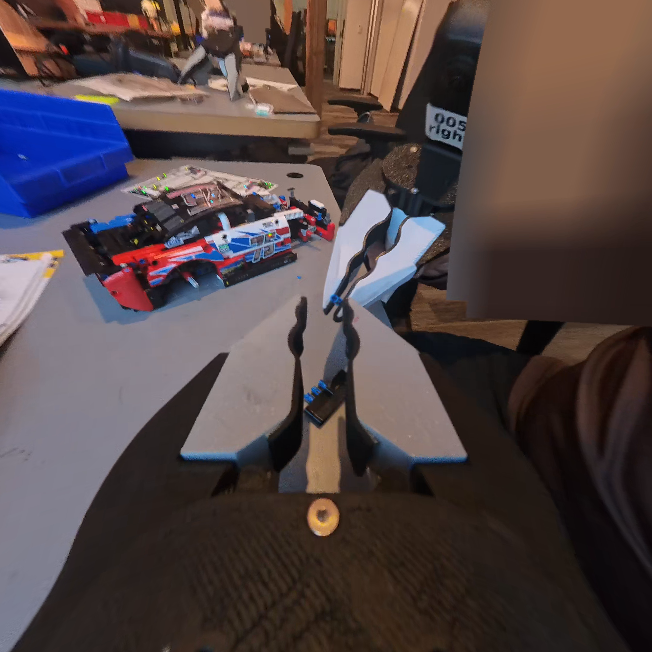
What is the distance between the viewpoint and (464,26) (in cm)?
13.5

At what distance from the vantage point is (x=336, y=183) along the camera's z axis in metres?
1.098

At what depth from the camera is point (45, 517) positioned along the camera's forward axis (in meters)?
0.150

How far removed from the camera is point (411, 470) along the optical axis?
63 millimetres

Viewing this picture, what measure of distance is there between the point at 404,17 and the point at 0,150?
6.174 metres

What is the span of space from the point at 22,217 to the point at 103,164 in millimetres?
137

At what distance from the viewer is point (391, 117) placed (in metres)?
4.491

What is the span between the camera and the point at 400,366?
0.292ft

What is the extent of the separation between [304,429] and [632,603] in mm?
240

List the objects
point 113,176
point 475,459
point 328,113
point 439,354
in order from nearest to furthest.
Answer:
point 475,459, point 439,354, point 113,176, point 328,113

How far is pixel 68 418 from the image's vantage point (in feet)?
0.618

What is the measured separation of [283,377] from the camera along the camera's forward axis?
3.35 inches

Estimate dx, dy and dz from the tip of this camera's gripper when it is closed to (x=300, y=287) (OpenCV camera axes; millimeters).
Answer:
(-29, -28, 156)

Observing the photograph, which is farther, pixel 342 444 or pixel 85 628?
pixel 342 444

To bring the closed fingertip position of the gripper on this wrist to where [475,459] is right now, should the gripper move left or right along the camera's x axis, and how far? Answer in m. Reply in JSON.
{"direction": "right", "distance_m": 0.035}

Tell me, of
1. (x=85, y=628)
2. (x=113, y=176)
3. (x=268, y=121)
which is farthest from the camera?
(x=268, y=121)

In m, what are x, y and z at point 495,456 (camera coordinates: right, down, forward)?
(0.039, 0.030, 0.064)

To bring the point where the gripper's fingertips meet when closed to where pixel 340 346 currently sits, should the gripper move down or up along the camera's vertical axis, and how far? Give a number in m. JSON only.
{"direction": "down", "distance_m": 0.034}

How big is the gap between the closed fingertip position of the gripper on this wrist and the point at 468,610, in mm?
127

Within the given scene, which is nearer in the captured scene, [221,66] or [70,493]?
[70,493]

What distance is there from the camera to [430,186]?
0.202m

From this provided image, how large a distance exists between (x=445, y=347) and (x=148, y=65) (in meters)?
0.943

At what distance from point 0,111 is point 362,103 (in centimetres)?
115.5

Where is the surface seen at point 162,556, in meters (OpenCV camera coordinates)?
(-0.027, 0.038, 0.045)

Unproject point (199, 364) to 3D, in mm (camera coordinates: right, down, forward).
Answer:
(-105, 32, 227)

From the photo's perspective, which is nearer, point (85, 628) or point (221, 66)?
point (85, 628)

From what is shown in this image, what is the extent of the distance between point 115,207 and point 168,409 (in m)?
0.474
